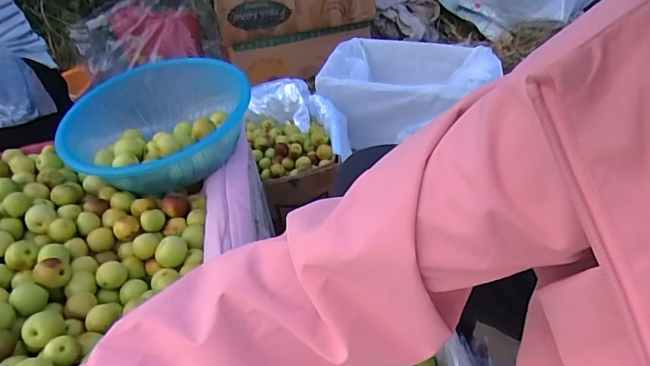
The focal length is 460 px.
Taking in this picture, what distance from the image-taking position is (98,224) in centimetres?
62.4

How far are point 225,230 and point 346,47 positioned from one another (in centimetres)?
95.3

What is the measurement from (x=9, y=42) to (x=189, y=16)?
0.67 m

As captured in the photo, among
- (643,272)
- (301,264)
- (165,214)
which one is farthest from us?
(165,214)

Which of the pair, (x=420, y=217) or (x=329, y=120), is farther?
(x=329, y=120)

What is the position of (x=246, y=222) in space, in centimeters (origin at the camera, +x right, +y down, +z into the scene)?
(-10.4, 5.3, 61.6)

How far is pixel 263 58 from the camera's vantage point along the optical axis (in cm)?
169.2

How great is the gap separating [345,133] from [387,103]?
161 mm

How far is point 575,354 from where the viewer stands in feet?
0.86

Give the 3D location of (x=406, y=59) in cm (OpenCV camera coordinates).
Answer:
(25.0, -37.7, 138.9)

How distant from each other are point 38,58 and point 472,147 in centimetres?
132.0

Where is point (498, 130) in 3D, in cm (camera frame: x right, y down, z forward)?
(8.5, -2.6, 22.1)

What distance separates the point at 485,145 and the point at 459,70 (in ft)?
3.66

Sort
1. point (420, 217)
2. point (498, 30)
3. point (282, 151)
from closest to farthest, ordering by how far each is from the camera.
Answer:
1. point (420, 217)
2. point (282, 151)
3. point (498, 30)

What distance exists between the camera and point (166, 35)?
156.6 centimetres

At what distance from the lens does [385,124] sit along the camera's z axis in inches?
49.54

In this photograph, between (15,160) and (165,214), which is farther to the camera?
(15,160)

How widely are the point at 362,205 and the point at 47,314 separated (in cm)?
37.3

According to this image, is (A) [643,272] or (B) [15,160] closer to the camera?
(A) [643,272]

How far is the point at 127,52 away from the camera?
1651 mm

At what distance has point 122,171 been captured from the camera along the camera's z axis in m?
0.59

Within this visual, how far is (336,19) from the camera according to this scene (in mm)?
1664

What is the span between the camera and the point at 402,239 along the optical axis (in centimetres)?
25.1
